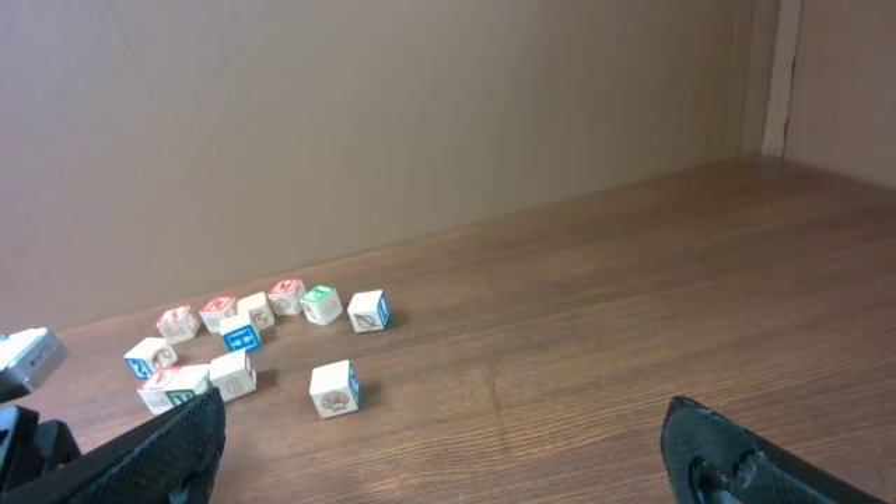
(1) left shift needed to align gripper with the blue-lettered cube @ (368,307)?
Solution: Yes
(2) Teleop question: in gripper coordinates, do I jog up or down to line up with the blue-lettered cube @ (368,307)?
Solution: Down
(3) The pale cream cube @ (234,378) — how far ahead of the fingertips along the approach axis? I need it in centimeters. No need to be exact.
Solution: 24 centimeters
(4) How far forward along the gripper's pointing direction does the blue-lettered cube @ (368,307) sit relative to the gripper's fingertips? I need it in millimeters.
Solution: 309 millimeters
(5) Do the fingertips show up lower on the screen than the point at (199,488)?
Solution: No
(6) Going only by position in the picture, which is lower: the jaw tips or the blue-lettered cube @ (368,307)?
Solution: The jaw tips
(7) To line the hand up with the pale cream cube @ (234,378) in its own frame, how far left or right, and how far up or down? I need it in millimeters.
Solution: Left 185 millimeters / down 196 millimeters
